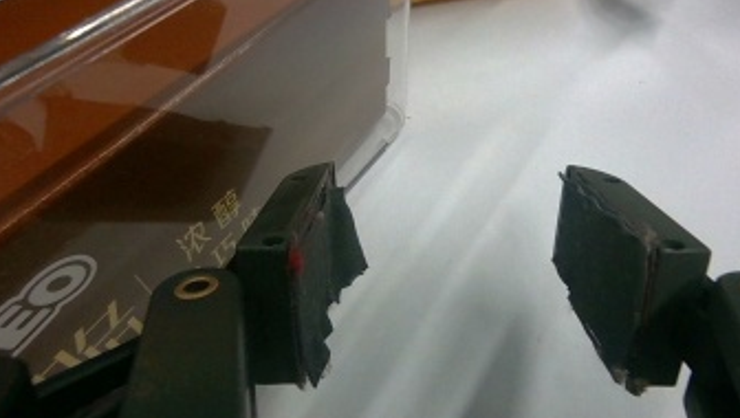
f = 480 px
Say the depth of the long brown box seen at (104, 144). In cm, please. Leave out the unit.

7.1

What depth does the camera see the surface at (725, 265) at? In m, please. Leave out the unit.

0.123

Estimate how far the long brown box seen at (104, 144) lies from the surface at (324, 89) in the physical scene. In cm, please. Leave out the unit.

5.2

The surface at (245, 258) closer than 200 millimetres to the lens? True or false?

true

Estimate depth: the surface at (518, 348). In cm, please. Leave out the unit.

11.3

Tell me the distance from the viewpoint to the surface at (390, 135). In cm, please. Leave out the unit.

15.1

